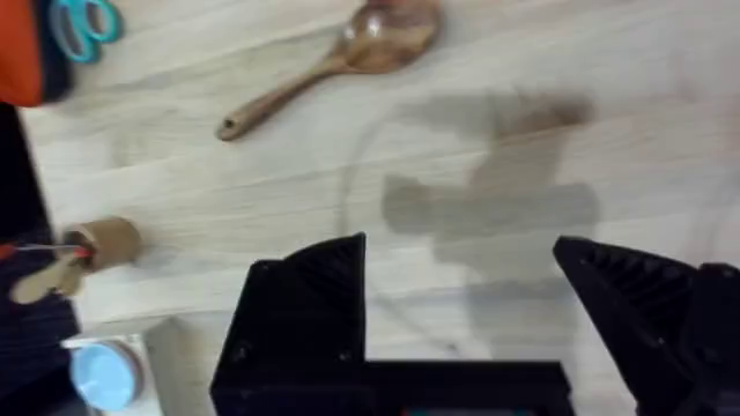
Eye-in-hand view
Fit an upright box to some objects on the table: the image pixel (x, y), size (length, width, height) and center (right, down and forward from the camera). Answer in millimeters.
brown cardboard cup: [112, 240], [57, 43, 55], [-301, 39, 484] mm

